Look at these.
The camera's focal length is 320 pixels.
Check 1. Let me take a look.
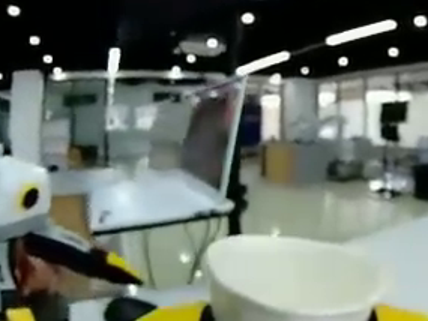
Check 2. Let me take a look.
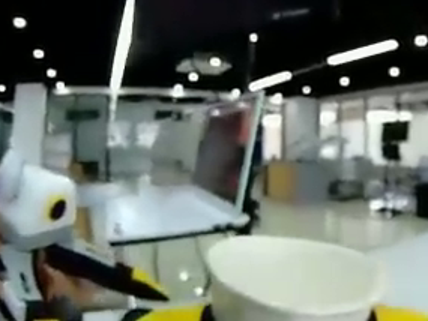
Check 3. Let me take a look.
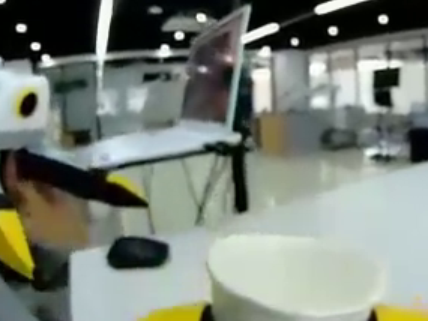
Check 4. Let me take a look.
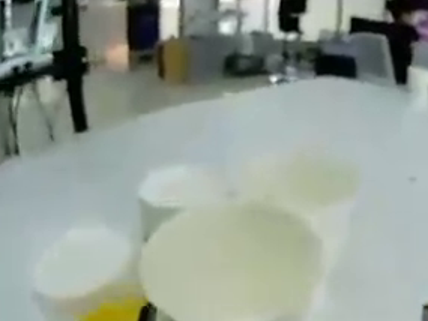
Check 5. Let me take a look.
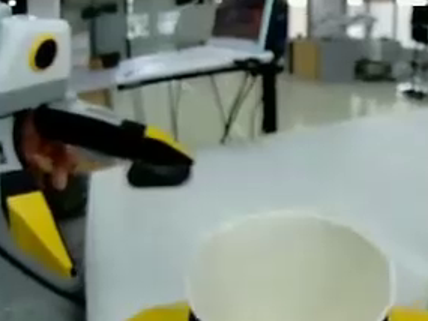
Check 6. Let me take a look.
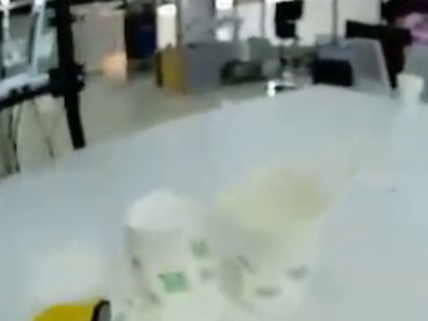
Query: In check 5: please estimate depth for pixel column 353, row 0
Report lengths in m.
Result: 4.96m
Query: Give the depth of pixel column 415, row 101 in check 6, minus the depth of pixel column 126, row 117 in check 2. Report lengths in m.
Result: -5.68m
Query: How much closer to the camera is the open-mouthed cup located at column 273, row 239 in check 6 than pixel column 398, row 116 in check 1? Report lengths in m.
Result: 3.86m
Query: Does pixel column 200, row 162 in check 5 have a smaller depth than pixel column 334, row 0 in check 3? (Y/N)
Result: Y
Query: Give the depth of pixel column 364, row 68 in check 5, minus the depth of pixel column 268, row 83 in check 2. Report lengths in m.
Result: -1.30m
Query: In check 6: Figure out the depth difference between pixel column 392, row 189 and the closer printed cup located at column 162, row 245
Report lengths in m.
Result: 0.17m
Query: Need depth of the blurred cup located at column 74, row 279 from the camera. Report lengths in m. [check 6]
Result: 0.26m
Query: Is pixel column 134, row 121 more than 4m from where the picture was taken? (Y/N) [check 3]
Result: Y
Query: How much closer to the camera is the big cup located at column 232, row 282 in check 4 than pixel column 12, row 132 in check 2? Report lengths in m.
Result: 5.40m
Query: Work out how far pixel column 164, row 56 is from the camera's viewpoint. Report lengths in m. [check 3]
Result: 6.21m
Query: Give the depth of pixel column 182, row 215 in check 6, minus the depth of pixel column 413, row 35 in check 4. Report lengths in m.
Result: -1.54m
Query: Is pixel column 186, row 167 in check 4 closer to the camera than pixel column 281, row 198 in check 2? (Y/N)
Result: Y
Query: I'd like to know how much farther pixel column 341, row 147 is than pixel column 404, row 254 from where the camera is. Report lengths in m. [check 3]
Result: 5.09m
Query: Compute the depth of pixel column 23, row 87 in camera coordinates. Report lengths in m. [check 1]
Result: 5.60m
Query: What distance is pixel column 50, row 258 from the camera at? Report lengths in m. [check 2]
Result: 0.30m
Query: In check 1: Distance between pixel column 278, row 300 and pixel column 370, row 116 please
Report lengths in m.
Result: 6.12m
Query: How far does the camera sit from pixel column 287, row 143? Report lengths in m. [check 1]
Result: 5.40m
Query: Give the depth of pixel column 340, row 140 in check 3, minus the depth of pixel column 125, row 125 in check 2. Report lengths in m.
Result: -0.93m
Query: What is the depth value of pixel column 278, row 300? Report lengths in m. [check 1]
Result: 0.08m
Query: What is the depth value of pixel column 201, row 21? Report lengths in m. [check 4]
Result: 5.53m
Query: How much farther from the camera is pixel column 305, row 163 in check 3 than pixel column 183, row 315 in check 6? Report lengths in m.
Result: 4.63m
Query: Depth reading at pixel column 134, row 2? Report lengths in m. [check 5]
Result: 5.67m
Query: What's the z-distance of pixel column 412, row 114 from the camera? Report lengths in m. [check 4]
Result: 0.58m
